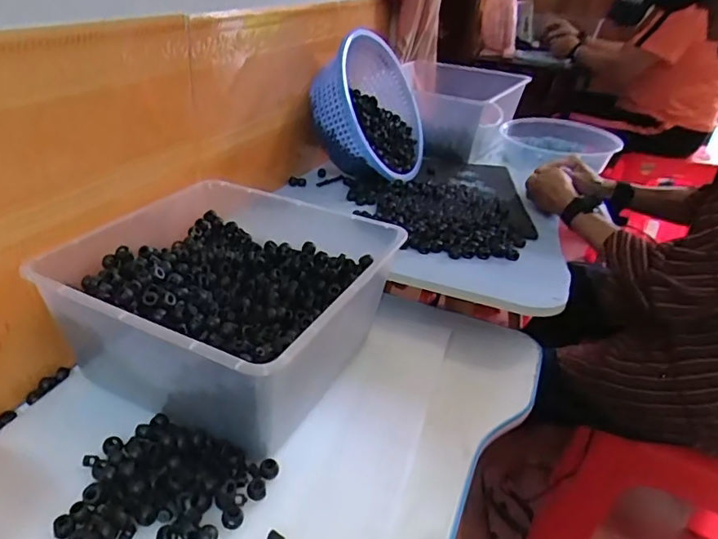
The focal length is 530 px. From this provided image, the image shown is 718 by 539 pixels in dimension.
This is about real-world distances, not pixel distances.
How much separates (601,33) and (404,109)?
1395 mm

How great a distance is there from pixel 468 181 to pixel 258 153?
39.9 centimetres

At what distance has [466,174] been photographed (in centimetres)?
105.1

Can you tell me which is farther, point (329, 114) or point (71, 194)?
point (329, 114)

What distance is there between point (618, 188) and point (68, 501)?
3.188 feet

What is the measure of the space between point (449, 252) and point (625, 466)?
433 mm

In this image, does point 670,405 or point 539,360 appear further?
point 670,405

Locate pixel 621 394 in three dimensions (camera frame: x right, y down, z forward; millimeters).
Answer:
(380, 181, 808)

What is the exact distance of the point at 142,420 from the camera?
1.650 feet

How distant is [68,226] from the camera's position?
0.555 metres

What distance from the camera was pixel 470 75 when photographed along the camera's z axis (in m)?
1.305

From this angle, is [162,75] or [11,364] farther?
[162,75]

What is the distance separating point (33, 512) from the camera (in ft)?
1.354

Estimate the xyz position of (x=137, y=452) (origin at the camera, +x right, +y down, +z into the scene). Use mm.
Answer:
(-195, 162, 451)

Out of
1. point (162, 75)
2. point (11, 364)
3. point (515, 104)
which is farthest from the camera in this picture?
point (515, 104)

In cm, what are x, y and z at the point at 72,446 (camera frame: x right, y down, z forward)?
(-27.1, 16.7, 47.7)

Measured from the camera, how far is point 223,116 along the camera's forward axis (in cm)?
80.2

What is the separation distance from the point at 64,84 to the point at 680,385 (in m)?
0.845

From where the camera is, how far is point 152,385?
48.2 centimetres

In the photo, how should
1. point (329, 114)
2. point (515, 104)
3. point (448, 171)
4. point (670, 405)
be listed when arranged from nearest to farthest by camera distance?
point (670, 405)
point (329, 114)
point (448, 171)
point (515, 104)

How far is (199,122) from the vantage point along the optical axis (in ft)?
2.438

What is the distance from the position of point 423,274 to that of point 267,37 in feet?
1.467

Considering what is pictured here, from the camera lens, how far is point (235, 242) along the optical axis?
0.698m
